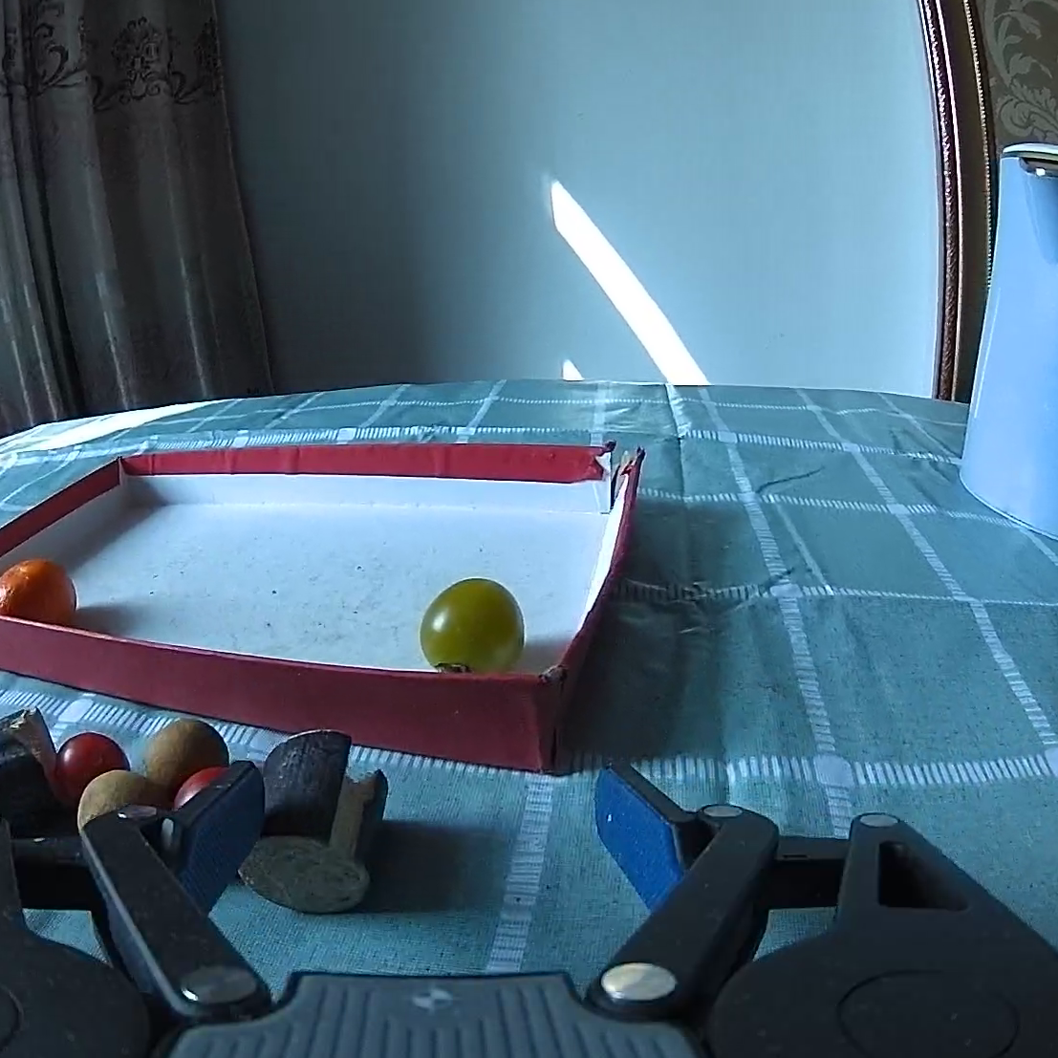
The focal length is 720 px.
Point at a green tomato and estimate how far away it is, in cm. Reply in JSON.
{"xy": [472, 628], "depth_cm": 23.0}
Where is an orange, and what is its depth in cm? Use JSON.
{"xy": [36, 590], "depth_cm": 28.5}
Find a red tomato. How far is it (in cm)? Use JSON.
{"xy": [84, 758], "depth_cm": 19.7}
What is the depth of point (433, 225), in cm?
109.7
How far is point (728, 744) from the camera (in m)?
0.204
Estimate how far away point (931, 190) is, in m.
0.668
